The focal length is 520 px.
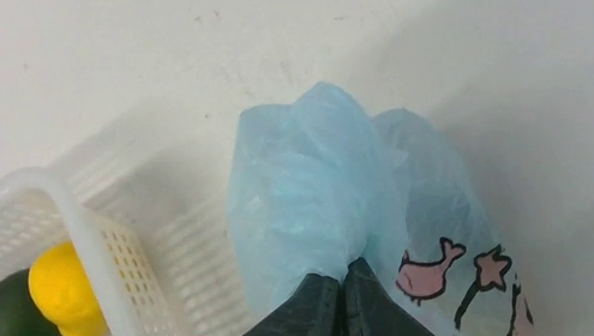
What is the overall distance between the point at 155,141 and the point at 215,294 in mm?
136

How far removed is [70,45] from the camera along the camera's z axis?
0.486m

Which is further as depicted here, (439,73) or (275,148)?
(439,73)

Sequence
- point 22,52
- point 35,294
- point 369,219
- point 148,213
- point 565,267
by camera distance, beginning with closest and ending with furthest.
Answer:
point 369,219 → point 565,267 → point 35,294 → point 148,213 → point 22,52

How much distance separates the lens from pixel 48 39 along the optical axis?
49.6 cm

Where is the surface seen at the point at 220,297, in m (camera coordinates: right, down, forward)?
(-0.059, 0.101, 0.408)

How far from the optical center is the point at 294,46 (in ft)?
1.321

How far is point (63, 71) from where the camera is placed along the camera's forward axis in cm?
48.6

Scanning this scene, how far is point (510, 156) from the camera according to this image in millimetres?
335

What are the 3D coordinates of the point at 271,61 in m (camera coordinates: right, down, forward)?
(-0.018, -0.081, 0.409)

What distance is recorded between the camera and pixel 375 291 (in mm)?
107

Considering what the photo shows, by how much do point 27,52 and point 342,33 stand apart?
30.1 cm

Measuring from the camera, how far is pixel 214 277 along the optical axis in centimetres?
41.2

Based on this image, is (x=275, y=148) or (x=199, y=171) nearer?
(x=275, y=148)

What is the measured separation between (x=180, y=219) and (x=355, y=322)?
0.353 m

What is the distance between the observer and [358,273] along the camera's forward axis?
0.120 metres

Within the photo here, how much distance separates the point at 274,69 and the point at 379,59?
0.272 ft

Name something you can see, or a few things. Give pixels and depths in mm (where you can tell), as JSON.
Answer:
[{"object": "basket", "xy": [115, 255]}, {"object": "avocado", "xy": [12, 317], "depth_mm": 407}, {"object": "yellow pear", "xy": [64, 291], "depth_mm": 374}]
